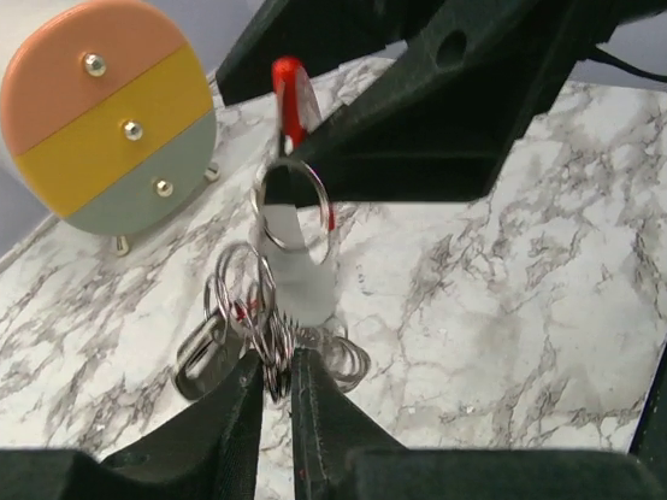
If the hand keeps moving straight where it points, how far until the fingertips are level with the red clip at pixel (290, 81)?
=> Estimated 0.070 m.
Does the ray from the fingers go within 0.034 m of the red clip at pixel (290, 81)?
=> No
